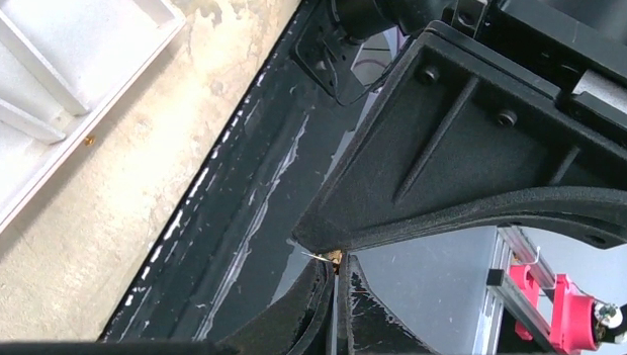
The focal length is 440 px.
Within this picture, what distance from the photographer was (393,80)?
14.6cm

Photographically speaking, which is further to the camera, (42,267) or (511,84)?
(42,267)

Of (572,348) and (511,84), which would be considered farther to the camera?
(572,348)

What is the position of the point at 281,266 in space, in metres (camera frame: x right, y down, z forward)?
(-0.027, 0.080, 0.394)

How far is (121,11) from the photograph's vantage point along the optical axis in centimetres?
32.0

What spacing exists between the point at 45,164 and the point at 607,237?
0.280 metres

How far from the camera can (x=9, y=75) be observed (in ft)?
0.887

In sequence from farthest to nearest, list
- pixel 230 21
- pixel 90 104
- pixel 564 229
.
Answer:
pixel 230 21 → pixel 90 104 → pixel 564 229

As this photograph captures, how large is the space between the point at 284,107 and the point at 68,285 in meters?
0.231

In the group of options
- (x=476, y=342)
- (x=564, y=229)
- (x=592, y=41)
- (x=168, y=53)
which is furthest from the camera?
(x=476, y=342)

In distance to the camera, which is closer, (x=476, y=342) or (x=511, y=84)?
(x=511, y=84)

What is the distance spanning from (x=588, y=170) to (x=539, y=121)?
0.023 meters

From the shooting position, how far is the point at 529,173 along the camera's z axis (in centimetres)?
13.6

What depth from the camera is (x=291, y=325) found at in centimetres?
8.5

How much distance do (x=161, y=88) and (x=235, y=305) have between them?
0.178 metres

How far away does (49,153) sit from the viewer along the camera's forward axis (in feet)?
0.888

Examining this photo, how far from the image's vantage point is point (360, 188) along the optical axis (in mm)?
147

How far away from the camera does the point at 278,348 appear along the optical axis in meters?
0.072

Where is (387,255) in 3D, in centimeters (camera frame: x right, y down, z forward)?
(8.9, 9.2, 50.4)

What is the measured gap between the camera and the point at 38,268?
27.5cm

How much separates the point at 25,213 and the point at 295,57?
262 mm

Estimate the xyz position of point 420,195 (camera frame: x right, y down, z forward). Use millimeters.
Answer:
(36, 6, 143)
